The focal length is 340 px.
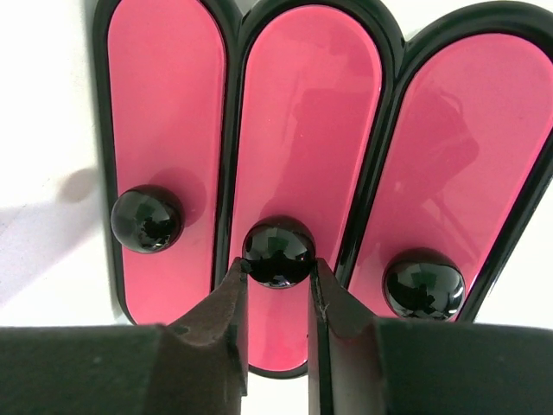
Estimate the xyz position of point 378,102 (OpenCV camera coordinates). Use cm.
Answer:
(3.3, -3.6, 11.4)

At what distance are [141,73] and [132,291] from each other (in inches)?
4.62

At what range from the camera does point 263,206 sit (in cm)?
14.1

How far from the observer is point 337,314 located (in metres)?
0.084

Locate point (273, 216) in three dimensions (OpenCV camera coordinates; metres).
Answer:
(-0.003, 0.003, 0.141)

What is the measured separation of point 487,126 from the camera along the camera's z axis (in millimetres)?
111

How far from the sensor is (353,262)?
14.4cm

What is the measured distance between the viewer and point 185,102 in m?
0.127

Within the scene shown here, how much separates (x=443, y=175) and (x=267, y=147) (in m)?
0.065

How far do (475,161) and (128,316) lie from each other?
0.634 ft

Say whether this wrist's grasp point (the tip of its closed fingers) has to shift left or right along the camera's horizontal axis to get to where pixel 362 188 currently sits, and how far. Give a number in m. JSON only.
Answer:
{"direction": "right", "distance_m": 0.033}

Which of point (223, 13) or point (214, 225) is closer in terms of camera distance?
point (223, 13)

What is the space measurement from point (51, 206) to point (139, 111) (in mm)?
52

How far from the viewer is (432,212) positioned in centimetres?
12.6

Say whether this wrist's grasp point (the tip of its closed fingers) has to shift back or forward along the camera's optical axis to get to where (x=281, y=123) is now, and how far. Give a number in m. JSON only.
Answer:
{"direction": "back", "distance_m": 0.026}

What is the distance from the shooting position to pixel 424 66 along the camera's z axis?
0.108 meters

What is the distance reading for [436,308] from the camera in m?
0.122

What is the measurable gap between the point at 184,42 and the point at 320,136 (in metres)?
0.058

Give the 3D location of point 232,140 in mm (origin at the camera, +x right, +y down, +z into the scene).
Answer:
(-19, -27, 132)

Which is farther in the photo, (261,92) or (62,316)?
(62,316)

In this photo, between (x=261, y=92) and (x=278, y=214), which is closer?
(x=261, y=92)

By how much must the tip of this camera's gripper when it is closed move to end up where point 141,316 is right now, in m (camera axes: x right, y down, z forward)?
(-0.078, 0.038, 0.045)

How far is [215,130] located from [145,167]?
0.038 meters

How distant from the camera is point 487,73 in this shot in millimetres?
105

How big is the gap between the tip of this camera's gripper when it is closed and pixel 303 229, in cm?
2.2

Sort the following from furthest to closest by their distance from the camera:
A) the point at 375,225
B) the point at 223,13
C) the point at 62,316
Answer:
the point at 62,316
the point at 375,225
the point at 223,13

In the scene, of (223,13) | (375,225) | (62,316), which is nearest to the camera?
(223,13)
